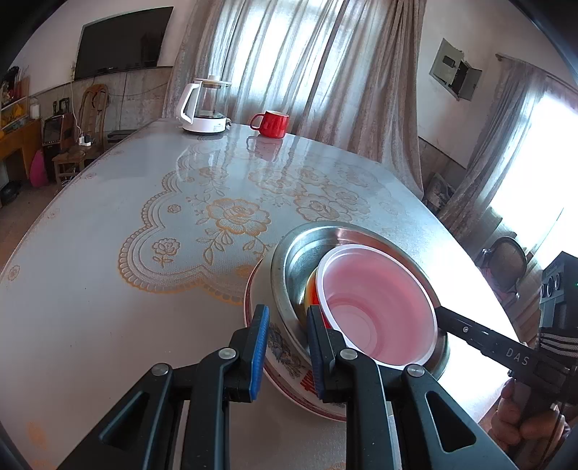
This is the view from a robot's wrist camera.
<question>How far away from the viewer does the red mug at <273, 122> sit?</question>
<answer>62.1 cm</answer>
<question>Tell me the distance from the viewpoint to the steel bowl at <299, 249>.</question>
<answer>17.0 cm</answer>
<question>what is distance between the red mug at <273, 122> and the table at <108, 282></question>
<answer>65.0 cm</answer>
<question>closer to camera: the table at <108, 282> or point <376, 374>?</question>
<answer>point <376, 374></answer>
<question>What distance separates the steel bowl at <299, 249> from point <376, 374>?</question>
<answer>11.9 cm</answer>
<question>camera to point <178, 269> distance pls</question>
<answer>20.9 cm</answer>
